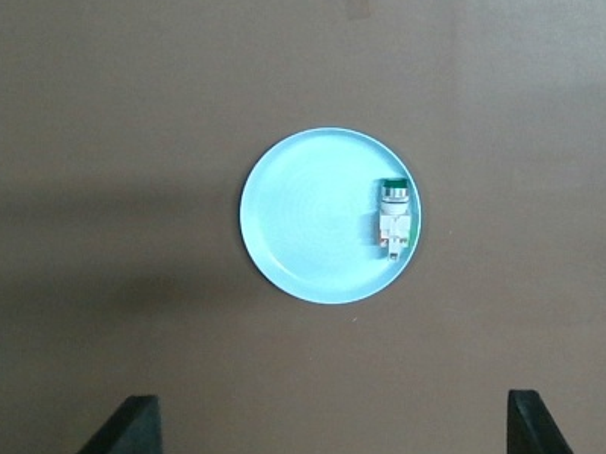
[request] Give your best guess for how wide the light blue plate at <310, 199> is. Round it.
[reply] about 19 cm
